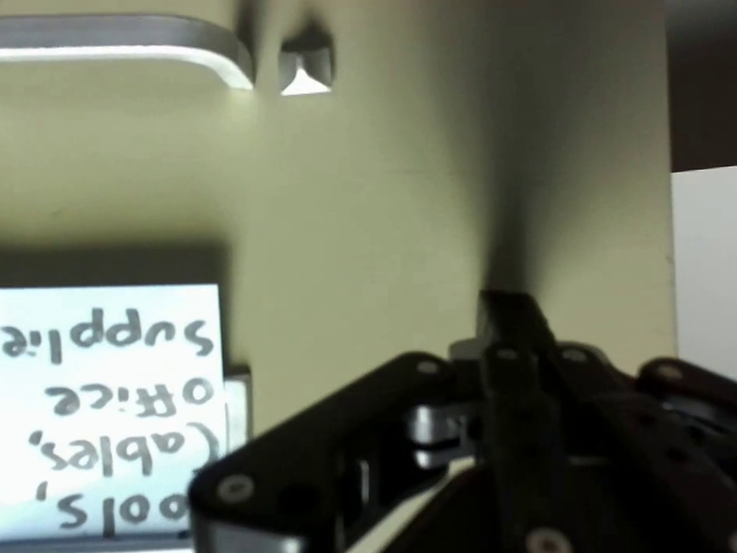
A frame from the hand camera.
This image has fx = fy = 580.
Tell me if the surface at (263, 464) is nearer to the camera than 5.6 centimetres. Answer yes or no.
No.
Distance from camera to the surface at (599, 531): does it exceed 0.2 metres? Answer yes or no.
No.
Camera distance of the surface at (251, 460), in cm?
Somewhere near 9.2 centimetres.
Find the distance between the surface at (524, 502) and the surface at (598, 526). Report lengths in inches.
That's roughly 0.6 inches.
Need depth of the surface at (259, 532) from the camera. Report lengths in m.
I'd say 0.083 metres.
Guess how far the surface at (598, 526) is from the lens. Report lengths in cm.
Looks like 7.9 centimetres.
